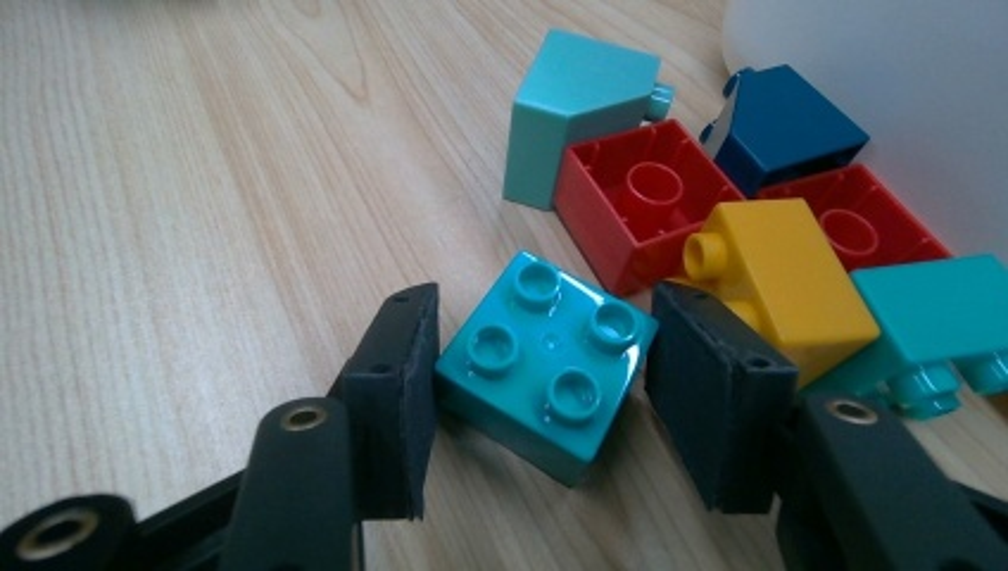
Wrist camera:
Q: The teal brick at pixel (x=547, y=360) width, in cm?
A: Approx. 2.8 centimeters.
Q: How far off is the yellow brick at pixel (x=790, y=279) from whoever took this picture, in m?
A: Approx. 0.094 meters.
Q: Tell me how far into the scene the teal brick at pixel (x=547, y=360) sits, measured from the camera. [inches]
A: Approx. 3.2 inches.
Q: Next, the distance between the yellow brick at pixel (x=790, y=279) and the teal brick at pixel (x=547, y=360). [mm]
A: Approx. 49 millimeters.
